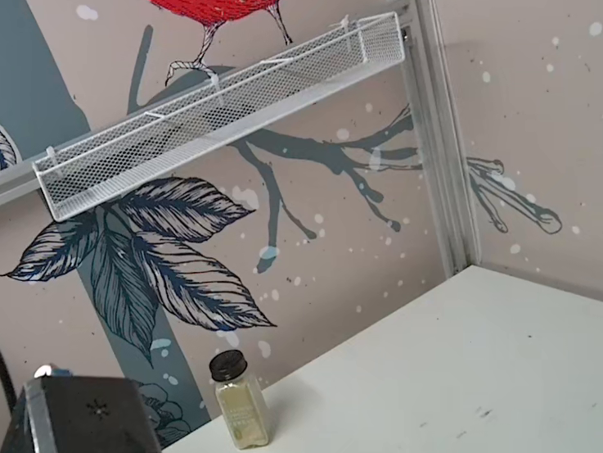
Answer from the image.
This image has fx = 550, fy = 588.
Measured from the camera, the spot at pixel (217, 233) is 74 cm away.
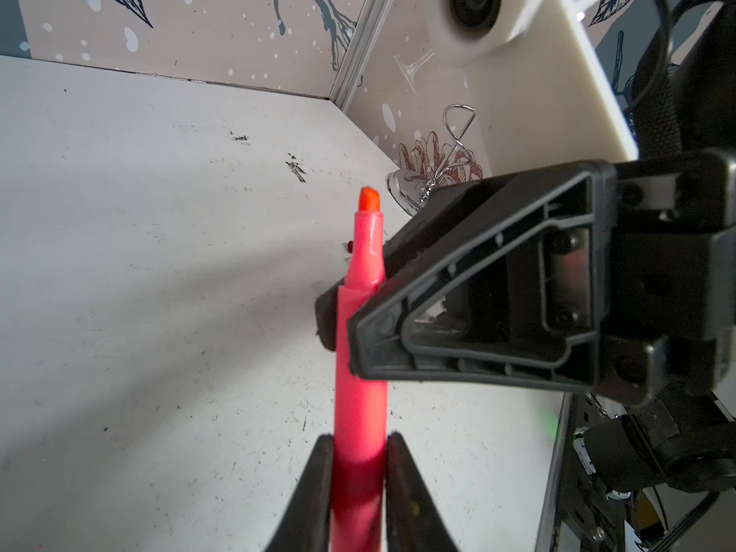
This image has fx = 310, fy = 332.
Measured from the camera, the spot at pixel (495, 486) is 30 cm away.
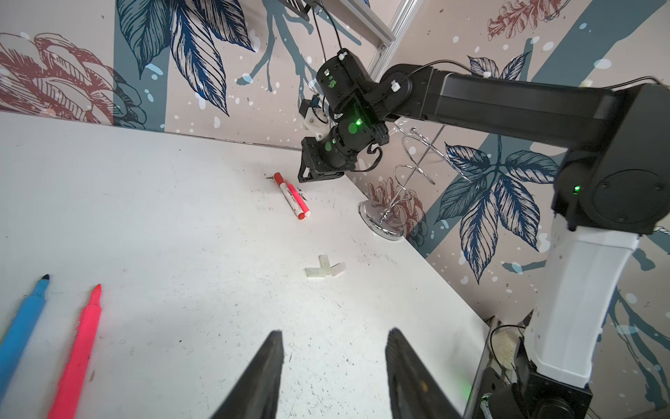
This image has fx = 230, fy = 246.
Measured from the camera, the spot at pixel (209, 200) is 43 cm away.
